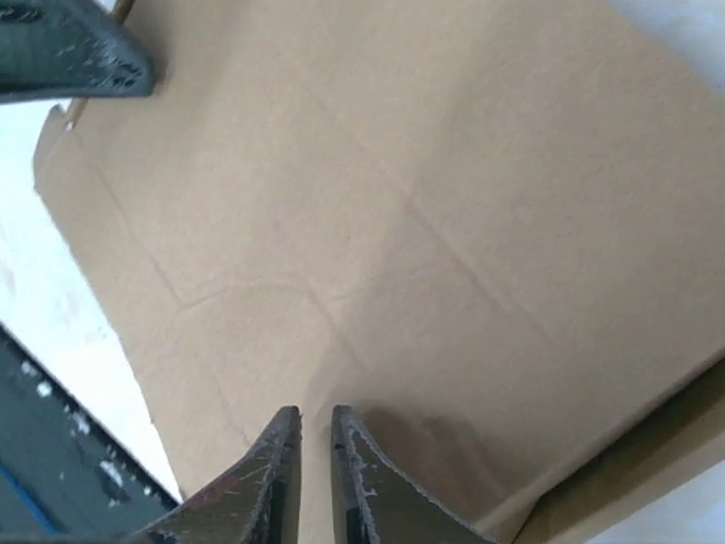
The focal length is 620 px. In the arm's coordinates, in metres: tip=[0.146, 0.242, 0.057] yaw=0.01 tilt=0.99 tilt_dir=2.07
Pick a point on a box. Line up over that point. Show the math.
Box: pixel (433, 215)
Where the gripper would land: (344, 410)
Offset right in the picture ≈ 0.023 m
Offset up in the picture ≈ 0.048 m
Picture right, in the arm's axes = (cos(yaw), sin(yaw)) = (cos(0.01), sin(0.01)) = (1.000, 0.010)
Picture up, in the arm's axes = (-sin(yaw), cos(yaw)) = (-0.010, 1.000)
Move = offset right · picture right + offset up · picture up = 0.023 · (1.000, 0.010) + 0.048 · (-0.010, 1.000) = (0.023, 0.048) m
Target = tip + move = (0.146, 0.242) + (0.023, 0.048) = (0.169, 0.290) m
Distance to move = √(0.023² + 0.048²) = 0.053 m
Lined up before the move (within 0.02 m)? 0.053 ≥ 0.02, so no
